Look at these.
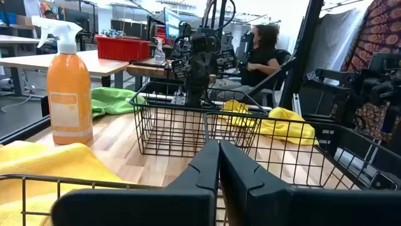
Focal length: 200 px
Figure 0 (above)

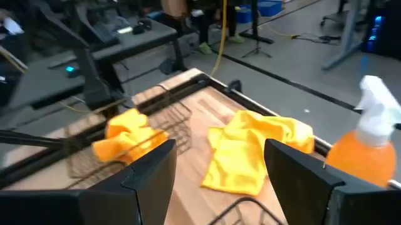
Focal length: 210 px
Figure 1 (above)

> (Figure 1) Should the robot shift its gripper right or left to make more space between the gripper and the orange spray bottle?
left
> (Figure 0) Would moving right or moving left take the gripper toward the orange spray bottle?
left
